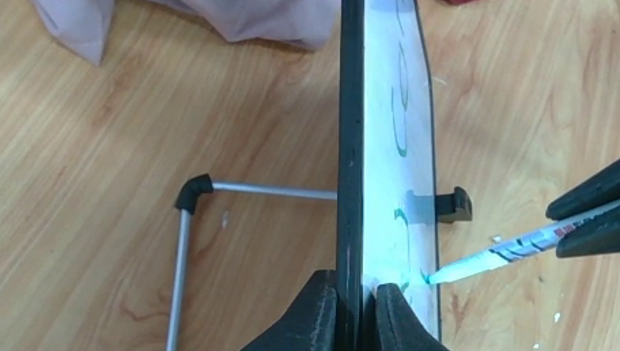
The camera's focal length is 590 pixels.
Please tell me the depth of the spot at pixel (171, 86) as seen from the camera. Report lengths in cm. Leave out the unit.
35.9
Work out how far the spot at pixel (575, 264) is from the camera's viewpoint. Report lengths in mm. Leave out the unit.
380
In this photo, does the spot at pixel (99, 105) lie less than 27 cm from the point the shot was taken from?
No
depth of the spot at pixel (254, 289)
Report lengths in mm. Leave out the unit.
325
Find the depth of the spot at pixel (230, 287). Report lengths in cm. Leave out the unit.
32.2
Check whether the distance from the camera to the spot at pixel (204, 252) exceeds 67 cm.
No
